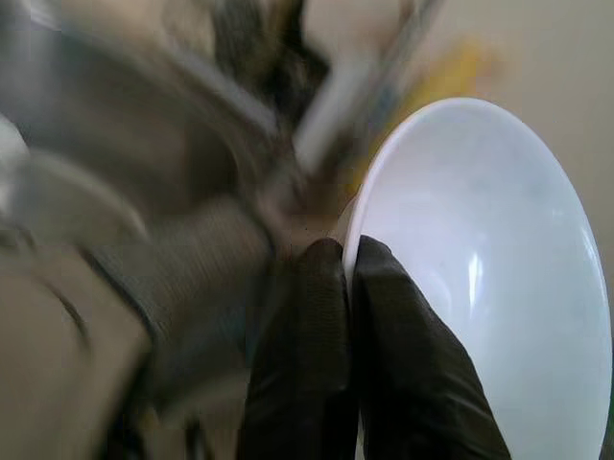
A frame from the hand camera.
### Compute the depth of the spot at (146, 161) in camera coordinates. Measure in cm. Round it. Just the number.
43

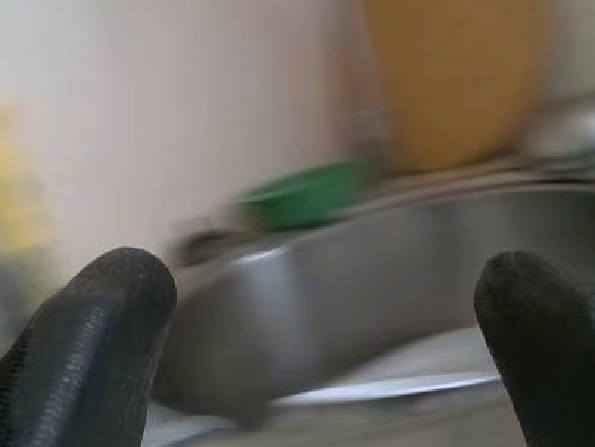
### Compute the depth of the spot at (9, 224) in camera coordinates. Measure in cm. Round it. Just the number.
49

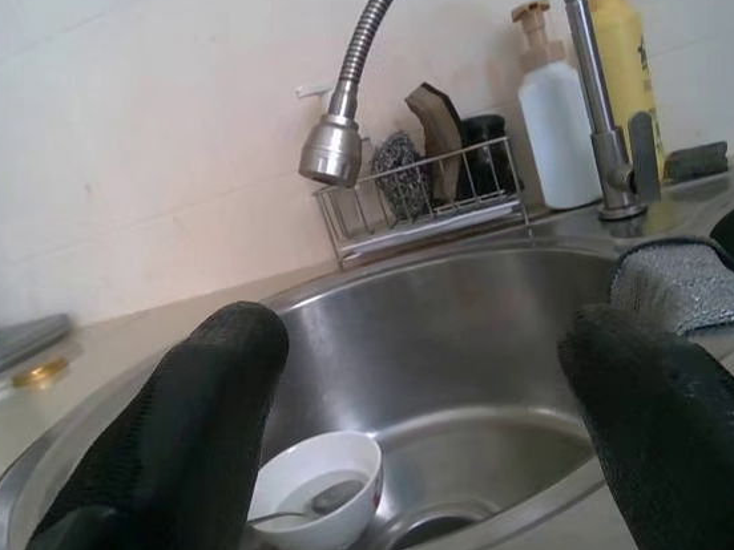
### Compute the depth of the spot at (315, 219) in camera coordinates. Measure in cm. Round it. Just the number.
62

